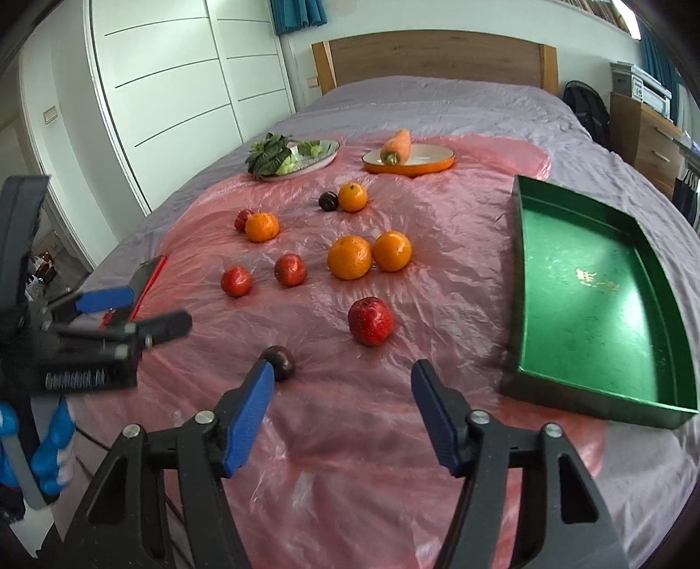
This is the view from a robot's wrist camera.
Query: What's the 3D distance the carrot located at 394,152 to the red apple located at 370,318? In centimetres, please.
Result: Roughly 33.3 cm.
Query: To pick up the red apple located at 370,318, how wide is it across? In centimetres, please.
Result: Roughly 3.2 cm.
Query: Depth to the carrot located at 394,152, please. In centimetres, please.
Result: Roughly 39.7 cm.
